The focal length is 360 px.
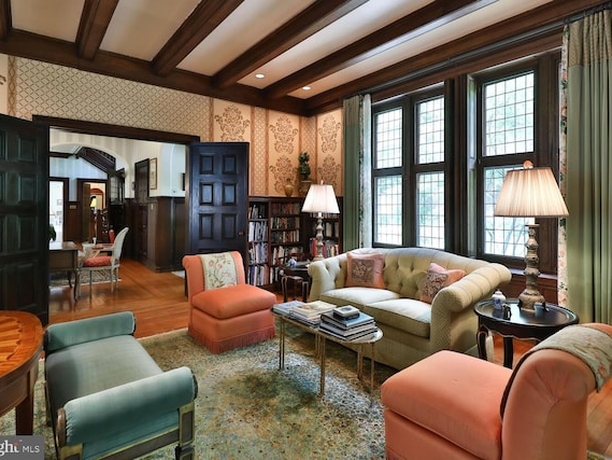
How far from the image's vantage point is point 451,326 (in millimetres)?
2592

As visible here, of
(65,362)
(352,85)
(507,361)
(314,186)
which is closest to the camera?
(65,362)

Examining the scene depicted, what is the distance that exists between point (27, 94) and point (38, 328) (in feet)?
11.4

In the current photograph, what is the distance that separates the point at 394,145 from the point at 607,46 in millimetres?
2447

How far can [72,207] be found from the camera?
1159 cm

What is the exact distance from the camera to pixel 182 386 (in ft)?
5.15

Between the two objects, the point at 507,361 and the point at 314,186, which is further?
the point at 314,186

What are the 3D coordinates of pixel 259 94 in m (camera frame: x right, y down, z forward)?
(-0.70, -2.07, 5.54)

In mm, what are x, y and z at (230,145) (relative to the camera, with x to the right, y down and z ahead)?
(-1054, -1179, 5112)

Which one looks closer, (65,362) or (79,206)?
(65,362)

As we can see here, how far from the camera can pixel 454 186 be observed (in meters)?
4.01

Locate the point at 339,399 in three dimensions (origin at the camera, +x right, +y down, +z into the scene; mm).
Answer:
(226, 1136, 2431)

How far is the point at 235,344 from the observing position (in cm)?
330

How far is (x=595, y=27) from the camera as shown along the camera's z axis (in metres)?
2.84

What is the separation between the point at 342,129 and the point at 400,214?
1.55m

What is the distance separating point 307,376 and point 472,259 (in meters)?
2.04

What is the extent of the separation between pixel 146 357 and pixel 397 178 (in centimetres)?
380

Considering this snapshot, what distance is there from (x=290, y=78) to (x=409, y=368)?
4.24 m

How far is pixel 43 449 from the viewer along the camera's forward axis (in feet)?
5.84

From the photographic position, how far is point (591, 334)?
4.45 ft

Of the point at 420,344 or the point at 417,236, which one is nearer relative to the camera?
the point at 420,344

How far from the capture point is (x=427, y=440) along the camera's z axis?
1.60 meters

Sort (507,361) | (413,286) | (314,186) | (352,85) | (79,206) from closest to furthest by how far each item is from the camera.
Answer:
(507,361) → (413,286) → (314,186) → (352,85) → (79,206)
